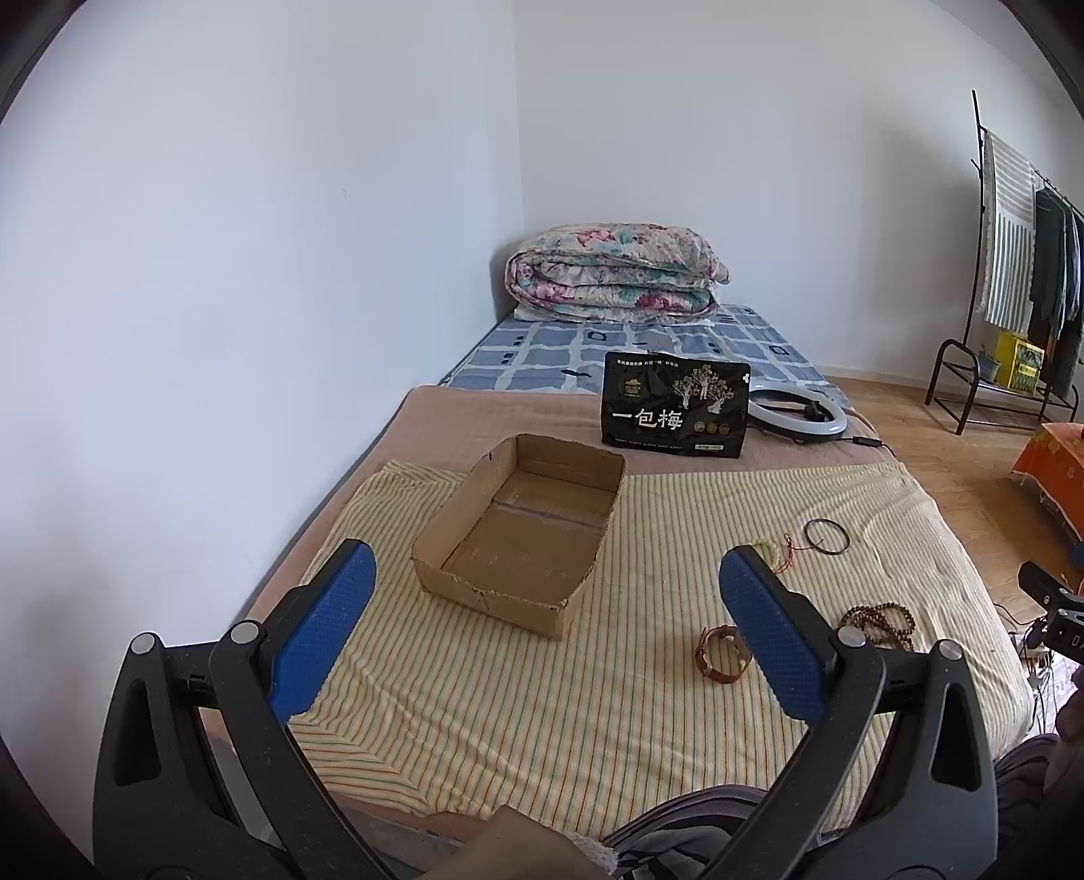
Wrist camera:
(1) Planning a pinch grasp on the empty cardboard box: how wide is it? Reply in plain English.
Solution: The width across the empty cardboard box works out to 183 mm.
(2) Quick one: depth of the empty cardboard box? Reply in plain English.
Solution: The depth of the empty cardboard box is 499 mm.
